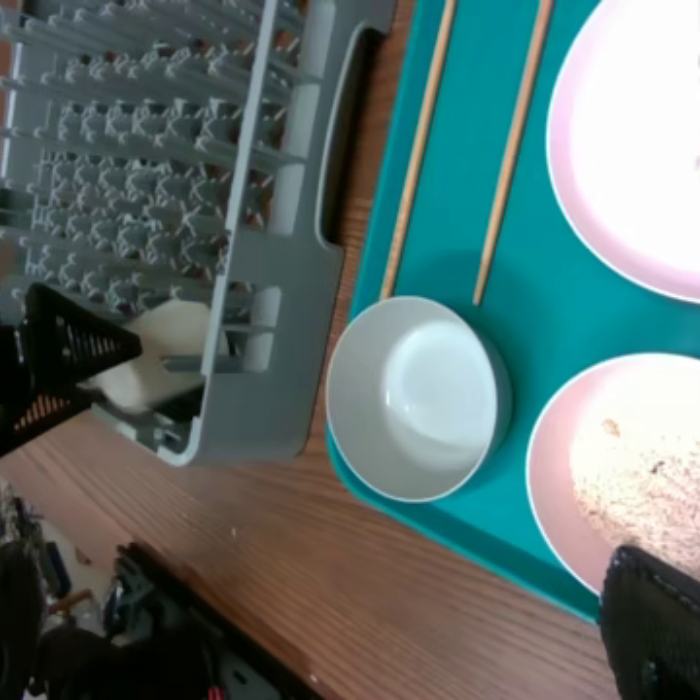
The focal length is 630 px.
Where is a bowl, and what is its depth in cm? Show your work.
Pixel: (417, 385)
Edges: (342, 335), (480, 464)
Span in pixels = √((480 - 342)² + (464 - 335)²) = 189 px
True span ≈ 11.7 cm
Distance = focal length · true span / span in pixels = 630 · 11.7 / 189 = 39.0 cm
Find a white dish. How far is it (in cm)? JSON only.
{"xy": [667, 234], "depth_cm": 31.8}
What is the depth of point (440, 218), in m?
0.412
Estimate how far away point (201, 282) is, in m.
0.545
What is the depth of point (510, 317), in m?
0.380
